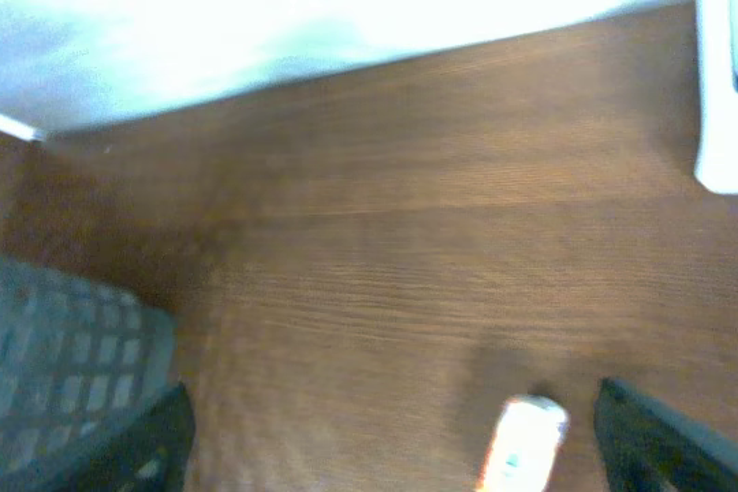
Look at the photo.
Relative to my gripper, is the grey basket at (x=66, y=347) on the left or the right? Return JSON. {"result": "left"}
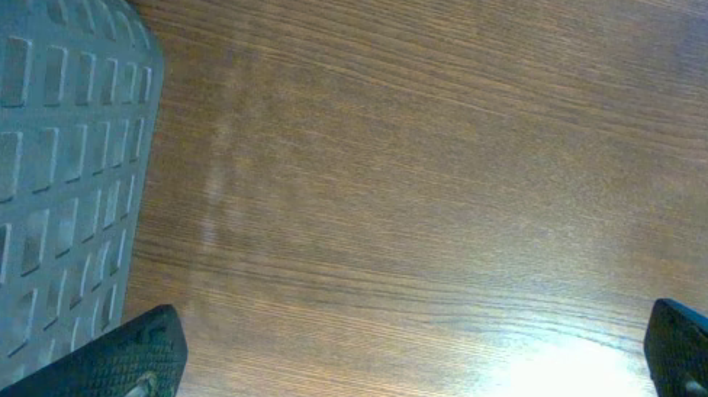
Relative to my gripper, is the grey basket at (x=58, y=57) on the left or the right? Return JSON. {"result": "left"}
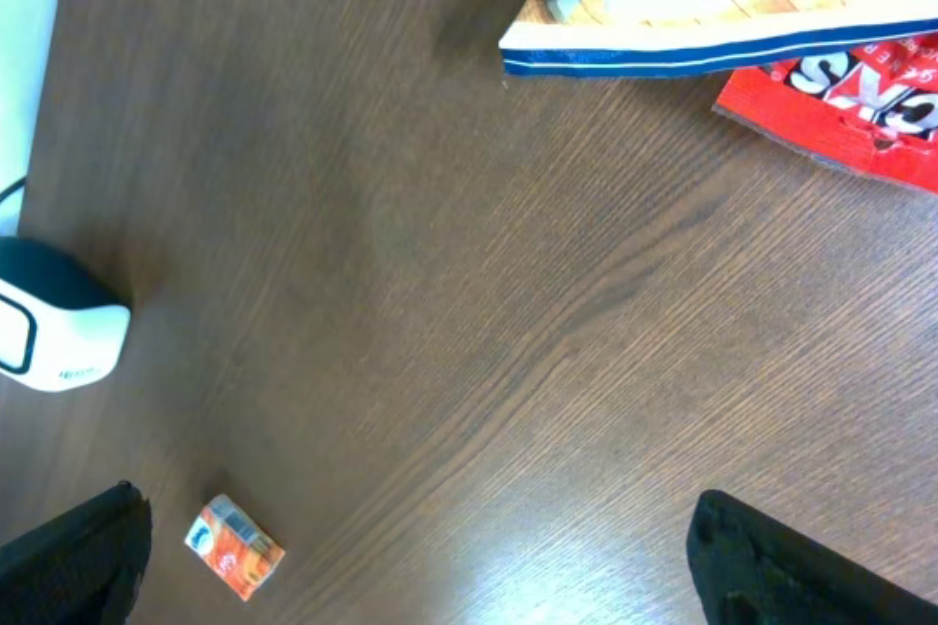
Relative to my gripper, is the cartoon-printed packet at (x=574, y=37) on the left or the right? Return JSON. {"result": "right"}
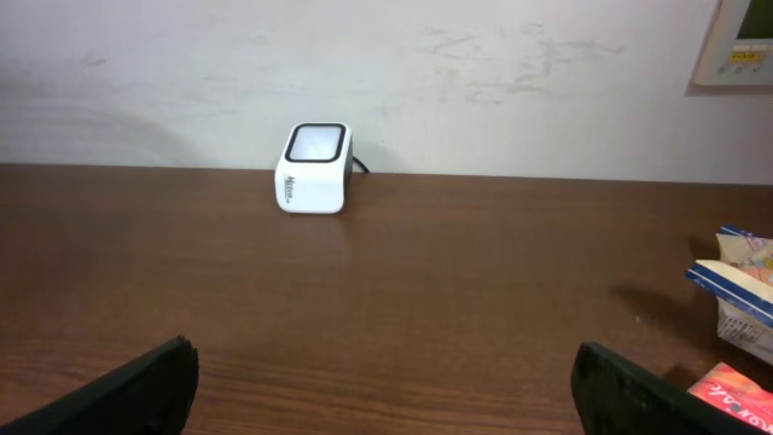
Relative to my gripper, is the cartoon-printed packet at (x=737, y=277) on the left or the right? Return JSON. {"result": "right"}
